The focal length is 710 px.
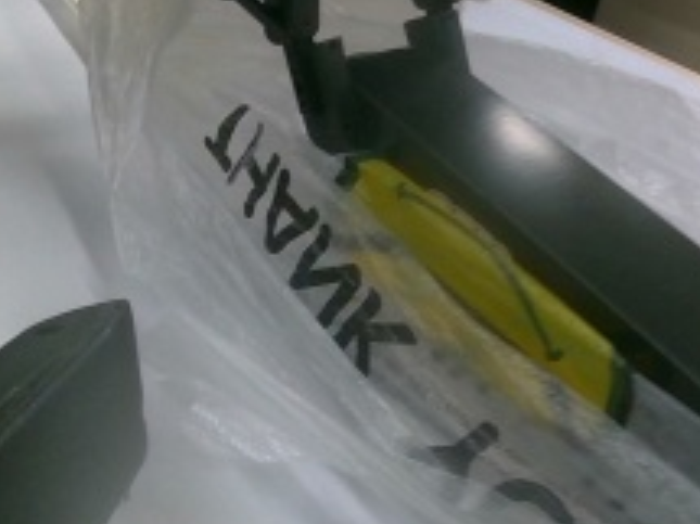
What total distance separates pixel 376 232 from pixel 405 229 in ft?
0.040

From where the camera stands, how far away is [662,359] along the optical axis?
18.3 centimetres

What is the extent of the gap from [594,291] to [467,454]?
0.061m

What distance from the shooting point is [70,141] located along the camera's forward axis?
0.367 metres

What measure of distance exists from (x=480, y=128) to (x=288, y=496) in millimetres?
134

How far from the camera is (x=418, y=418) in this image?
8.57 inches

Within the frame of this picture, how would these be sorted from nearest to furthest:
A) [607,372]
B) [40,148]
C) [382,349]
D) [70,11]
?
[607,372] → [382,349] → [40,148] → [70,11]

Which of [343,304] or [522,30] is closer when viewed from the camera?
[343,304]

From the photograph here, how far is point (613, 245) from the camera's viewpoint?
208 mm

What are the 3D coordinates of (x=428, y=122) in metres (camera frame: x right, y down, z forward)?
(0.027, -0.047, 0.240)

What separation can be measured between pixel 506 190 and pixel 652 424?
83 mm

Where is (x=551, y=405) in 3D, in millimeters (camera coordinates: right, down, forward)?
(59, 41, 199)

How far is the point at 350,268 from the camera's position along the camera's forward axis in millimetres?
247

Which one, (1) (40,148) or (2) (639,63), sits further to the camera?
(2) (639,63)

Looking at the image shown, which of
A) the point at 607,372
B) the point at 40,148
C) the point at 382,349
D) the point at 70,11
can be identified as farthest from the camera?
the point at 70,11

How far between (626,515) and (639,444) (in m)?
0.019

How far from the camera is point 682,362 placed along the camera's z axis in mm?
180

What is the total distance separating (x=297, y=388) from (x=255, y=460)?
2.8 cm

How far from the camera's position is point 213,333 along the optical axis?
25.3cm

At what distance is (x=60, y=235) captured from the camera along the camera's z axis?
0.304 metres

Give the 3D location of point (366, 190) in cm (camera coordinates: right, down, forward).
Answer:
(0.6, -2.5, 24.8)

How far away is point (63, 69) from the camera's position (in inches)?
17.10

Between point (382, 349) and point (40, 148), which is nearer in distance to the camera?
point (382, 349)
